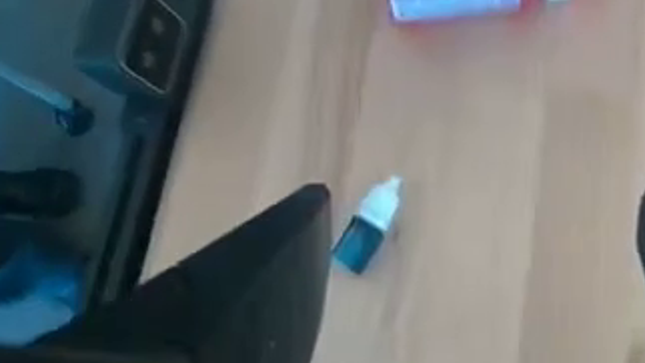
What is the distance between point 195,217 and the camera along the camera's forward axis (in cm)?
34.9

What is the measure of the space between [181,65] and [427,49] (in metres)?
0.137

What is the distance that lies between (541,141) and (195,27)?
20.0 cm

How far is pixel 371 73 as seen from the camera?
1.118 ft

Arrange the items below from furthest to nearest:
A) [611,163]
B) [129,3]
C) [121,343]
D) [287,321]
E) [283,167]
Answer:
1. [283,167]
2. [129,3]
3. [611,163]
4. [287,321]
5. [121,343]

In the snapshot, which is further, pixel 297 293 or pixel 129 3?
pixel 129 3

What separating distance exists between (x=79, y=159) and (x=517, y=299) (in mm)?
1140

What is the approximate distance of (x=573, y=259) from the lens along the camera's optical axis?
29.4 cm

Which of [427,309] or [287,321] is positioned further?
[427,309]

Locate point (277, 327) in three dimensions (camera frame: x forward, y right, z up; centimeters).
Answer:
(8.6, -0.5, -1.8)

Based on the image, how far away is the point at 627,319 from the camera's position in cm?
28.2

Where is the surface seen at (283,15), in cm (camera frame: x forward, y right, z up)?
(36.2, -2.1, 9.3)

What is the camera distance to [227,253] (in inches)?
3.35

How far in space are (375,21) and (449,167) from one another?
9.2 centimetres

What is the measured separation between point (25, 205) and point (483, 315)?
1.109 meters

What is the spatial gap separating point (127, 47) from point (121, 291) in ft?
0.397

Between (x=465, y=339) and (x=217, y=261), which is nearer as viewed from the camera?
(x=217, y=261)

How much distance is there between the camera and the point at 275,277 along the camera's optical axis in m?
0.085

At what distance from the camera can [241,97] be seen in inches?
14.09

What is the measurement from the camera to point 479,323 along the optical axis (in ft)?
0.982

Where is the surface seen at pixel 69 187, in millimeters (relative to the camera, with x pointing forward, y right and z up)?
(1283, -460, -7)

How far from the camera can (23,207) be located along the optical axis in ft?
4.061

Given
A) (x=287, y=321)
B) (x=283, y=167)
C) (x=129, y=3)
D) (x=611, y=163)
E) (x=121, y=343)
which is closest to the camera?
(x=121, y=343)
